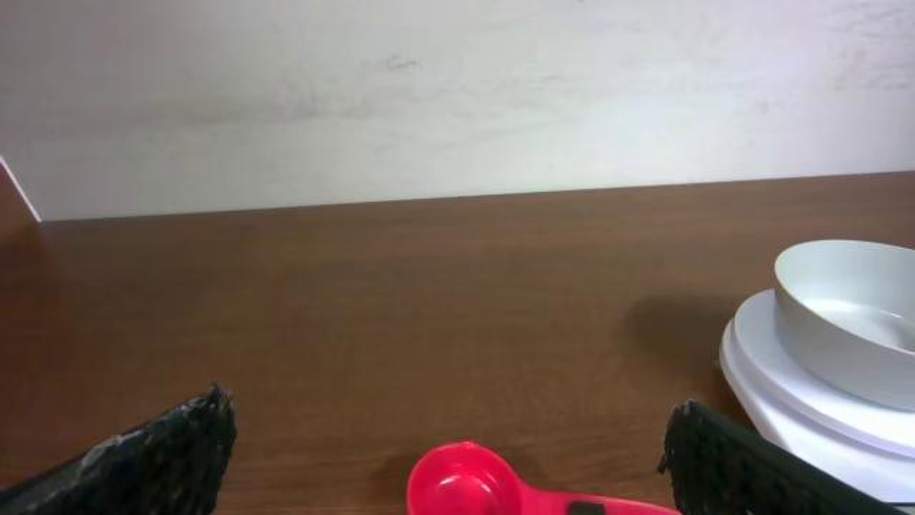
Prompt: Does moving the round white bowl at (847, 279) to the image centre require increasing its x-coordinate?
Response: No

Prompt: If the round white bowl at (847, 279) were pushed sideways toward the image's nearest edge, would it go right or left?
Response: Right

